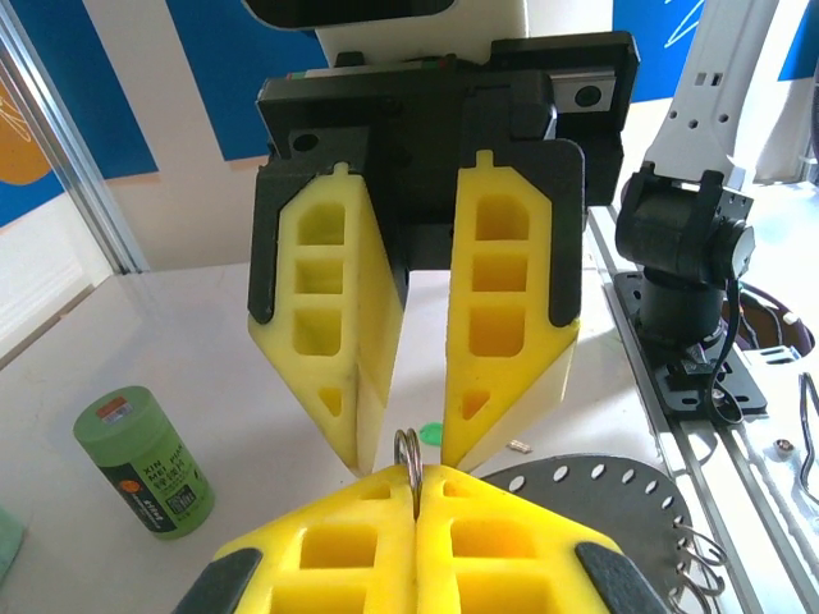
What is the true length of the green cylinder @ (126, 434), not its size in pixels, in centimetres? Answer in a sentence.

My estimate is 11.5cm.

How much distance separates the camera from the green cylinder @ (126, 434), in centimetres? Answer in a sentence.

I'd estimate 31.2cm.

